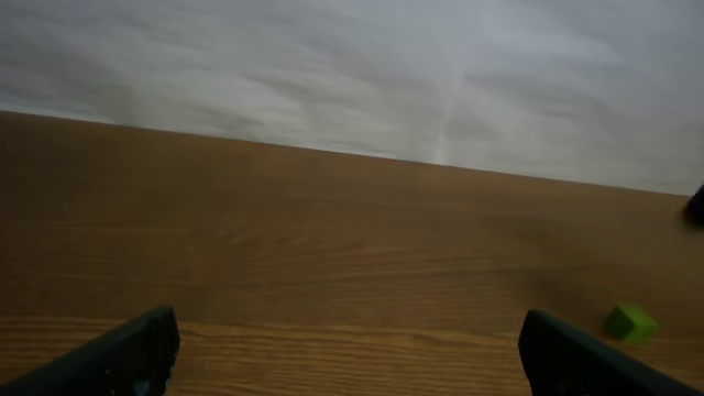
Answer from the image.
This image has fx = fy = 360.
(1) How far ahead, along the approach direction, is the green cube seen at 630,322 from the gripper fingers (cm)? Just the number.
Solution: 20.5
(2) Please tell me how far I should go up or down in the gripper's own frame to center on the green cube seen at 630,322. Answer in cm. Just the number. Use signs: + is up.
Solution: -19.2
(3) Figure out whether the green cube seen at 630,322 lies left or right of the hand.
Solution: right
